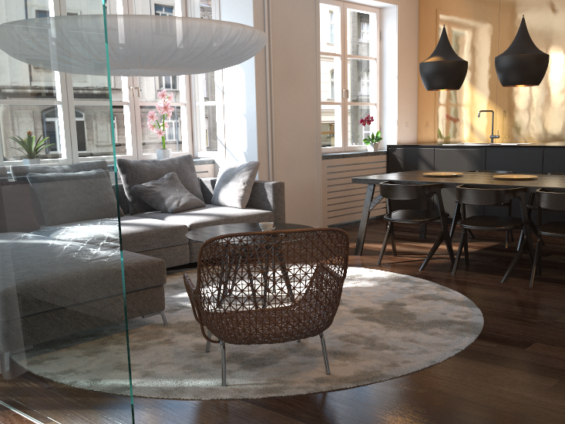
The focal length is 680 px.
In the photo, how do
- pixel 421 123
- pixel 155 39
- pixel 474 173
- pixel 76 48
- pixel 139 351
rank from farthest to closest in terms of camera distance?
pixel 421 123, pixel 474 173, pixel 139 351, pixel 155 39, pixel 76 48

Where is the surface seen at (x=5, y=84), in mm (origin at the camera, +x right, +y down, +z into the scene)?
(-993, -456, 2524)

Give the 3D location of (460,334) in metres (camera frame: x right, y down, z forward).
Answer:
(0.97, 0.66, 3.64)

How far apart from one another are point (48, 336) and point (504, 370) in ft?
6.58

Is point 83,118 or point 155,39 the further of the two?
point 155,39

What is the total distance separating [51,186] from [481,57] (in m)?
6.58

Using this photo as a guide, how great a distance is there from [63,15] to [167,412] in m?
1.55

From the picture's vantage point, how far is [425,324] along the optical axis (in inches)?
152

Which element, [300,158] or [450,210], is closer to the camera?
[300,158]

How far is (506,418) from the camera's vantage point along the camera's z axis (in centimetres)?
259

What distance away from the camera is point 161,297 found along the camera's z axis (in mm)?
3928

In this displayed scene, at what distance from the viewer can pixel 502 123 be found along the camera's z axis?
7.84 metres

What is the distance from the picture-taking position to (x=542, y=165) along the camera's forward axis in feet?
22.5

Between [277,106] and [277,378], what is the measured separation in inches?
161

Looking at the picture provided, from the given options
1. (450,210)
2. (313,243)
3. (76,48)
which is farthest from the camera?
(450,210)

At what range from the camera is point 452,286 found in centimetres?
475

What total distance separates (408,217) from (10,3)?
146 inches

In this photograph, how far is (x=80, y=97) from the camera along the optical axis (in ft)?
7.21

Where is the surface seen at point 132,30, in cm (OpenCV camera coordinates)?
(-68, -83, 321)

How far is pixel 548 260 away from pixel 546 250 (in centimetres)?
50

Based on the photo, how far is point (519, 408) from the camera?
2.67 m

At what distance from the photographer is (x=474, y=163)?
7370 mm

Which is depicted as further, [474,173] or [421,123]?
[421,123]
